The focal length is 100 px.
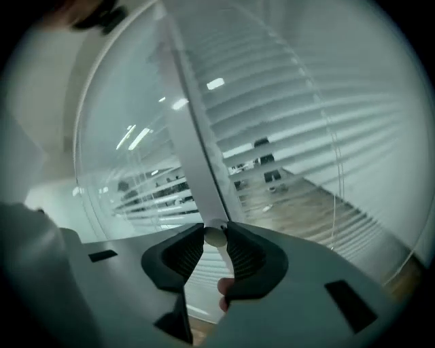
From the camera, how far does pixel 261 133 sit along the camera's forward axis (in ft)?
0.35

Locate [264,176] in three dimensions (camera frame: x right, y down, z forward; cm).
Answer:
(5.9, 0.5, 11.9)

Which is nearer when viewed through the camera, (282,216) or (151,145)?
(282,216)

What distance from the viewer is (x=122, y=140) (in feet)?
0.65

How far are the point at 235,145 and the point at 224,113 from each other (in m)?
0.04

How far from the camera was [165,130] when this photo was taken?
0.514ft

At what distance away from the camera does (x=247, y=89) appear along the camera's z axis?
0.10m

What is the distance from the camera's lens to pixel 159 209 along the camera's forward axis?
20.1cm

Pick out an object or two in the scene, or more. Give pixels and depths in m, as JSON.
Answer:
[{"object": "small white knob", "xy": [214, 237], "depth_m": 0.102}]

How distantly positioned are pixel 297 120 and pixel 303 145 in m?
0.03

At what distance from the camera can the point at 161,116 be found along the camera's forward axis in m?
0.15

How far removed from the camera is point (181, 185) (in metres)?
0.17

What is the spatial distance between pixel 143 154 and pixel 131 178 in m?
0.09

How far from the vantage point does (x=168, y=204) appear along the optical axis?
0.619 feet

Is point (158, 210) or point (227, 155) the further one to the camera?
point (158, 210)

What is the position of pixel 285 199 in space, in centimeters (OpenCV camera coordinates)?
(8.9, 3.5, 11.6)

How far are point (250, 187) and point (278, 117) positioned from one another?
0.301ft
